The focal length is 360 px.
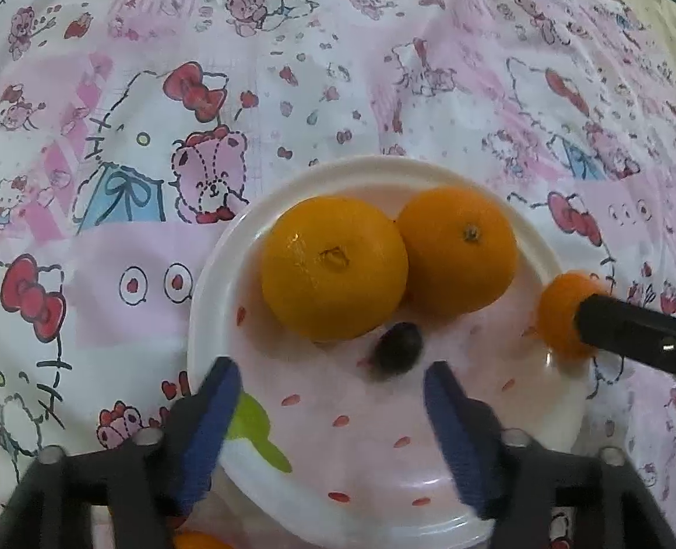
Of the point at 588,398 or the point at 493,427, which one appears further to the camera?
the point at 588,398

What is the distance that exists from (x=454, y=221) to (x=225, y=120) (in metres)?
0.141

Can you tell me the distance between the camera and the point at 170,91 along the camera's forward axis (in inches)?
7.55

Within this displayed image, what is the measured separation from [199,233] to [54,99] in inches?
6.63

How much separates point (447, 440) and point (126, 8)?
37.3cm

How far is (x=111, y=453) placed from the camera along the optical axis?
63mm

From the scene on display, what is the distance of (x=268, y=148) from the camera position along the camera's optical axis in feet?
0.627

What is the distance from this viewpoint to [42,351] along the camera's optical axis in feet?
0.401

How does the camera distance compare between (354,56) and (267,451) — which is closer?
(267,451)

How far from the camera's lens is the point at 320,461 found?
143mm

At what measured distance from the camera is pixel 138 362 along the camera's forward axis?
138 mm

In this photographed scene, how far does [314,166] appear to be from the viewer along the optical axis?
0.178 metres

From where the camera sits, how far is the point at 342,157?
18.4 centimetres

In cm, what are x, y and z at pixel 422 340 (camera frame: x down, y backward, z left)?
(3.2, -16.8, -4.1)

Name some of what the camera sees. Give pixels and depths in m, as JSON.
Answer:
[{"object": "white plate", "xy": [363, 461], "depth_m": 0.149}, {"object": "dark grape", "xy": [398, 347], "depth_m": 0.164}, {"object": "pink cartoon tablecloth", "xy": [154, 76], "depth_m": 0.198}]

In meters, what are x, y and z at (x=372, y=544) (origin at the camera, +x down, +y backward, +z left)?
(0.107, -0.113, -0.014)

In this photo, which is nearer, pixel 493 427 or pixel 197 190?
pixel 493 427

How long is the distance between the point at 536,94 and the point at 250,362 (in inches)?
12.14
